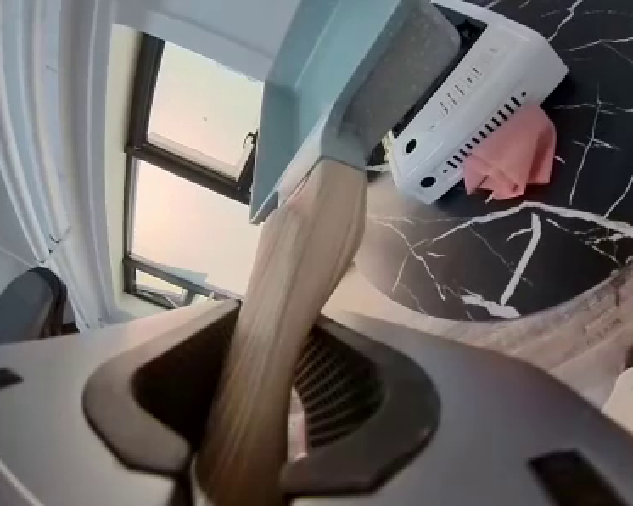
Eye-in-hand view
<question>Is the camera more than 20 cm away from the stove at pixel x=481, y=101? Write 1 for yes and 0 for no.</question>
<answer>1</answer>
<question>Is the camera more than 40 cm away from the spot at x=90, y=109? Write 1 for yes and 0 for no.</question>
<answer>1</answer>
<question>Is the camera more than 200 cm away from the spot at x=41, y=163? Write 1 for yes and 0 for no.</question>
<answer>0</answer>
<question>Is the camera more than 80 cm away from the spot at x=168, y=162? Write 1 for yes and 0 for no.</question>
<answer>1</answer>
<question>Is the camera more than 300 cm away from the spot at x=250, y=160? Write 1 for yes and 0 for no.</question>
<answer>0</answer>
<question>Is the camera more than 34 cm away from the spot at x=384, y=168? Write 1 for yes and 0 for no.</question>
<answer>1</answer>
